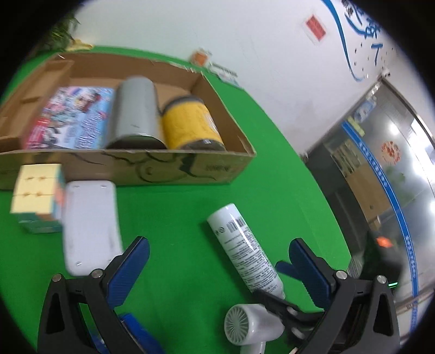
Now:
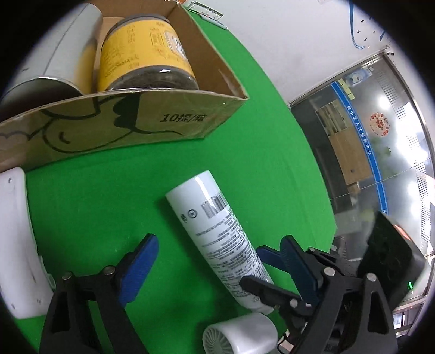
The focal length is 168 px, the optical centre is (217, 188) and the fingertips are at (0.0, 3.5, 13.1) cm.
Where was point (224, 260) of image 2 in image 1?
[241, 260]
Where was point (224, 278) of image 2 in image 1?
[242, 274]
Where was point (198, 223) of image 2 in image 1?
[225, 236]
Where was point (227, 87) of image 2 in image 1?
[242, 147]
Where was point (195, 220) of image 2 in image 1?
[223, 234]
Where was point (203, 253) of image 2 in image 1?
[229, 255]
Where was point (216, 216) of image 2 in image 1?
[236, 231]
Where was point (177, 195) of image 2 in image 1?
[213, 218]
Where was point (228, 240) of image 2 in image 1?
[243, 246]
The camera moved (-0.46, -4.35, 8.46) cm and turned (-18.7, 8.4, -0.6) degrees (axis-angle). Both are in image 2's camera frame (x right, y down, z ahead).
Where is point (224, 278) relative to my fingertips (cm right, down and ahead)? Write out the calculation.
Match in image 1: (242, 274)
Lens distortion: large, but it mostly cancels out here
Without the rotation = (242, 274) rotated by (18.7, -8.4, 0.6) degrees = (215, 212)
Disparity in y = 212 - 278 = -66 px
Pixels from centre = 212 - 188 = 24 px
Depth = (focal length × move down - pixels from centre × move ahead) / disparity = (168 × (-4.35) - 24 × 8.46) / (-66) = (-730.8 - 203.04) / (-66) = -933.84 / (-66) = 14.1 cm
Right of the camera ≈ 0.7 cm
Down from the camera ≈ 8.5 cm
Offset = (right, down, depth) - fingertips = (0.7, 8.5, 14.1) - (0.0, 3.5, 13.1) = (0.7, 5.0, 1.0) cm
Would the fingertips close on that exact spot? no
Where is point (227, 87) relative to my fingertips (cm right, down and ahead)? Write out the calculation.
Match in image 1: (242, 147)
Lens distortion: too large to triangulate
Estimated depth ≈ 16.1 cm
Right of the camera ≈ 1.0 cm
Down from the camera ≈ -11.1 cm
Offset = (right, down, depth) - fingertips = (1.0, -11.1, 16.1) - (0.0, 3.5, 13.1) = (1.0, -14.6, 3.0) cm
Would the fingertips close on that exact spot? no
